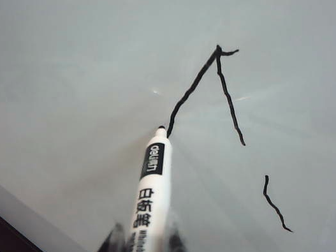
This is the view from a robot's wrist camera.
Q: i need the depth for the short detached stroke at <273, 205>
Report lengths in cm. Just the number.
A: 16.6
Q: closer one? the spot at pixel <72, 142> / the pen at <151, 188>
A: pen at <151, 188>
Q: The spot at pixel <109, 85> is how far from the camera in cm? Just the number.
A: 20.0
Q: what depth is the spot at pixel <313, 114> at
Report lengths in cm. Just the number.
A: 13.5
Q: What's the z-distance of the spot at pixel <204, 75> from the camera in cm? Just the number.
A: 15.7
